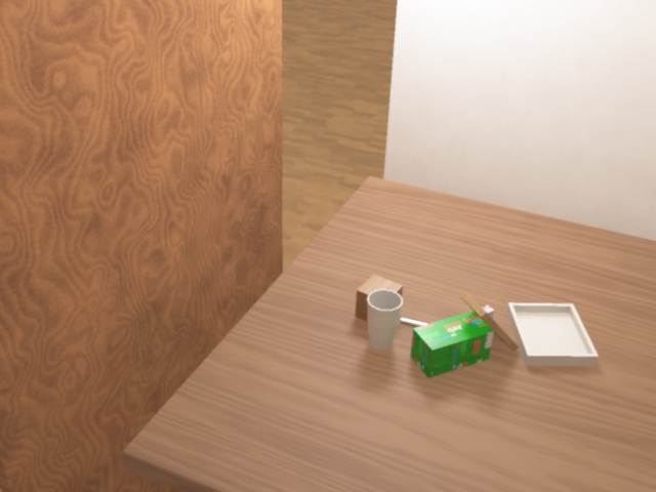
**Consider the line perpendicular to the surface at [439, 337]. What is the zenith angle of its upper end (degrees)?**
0 deg

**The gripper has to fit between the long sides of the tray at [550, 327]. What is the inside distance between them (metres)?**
0.087 metres

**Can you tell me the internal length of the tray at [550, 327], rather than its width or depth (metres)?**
0.108 metres

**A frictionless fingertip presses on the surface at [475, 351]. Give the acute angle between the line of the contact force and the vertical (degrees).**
90 deg

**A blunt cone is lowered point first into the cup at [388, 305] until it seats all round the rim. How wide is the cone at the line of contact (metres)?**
0.045 metres

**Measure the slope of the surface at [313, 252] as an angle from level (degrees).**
0 deg

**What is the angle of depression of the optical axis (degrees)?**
33 deg

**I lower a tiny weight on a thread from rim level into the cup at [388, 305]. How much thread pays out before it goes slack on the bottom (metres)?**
0.073 metres

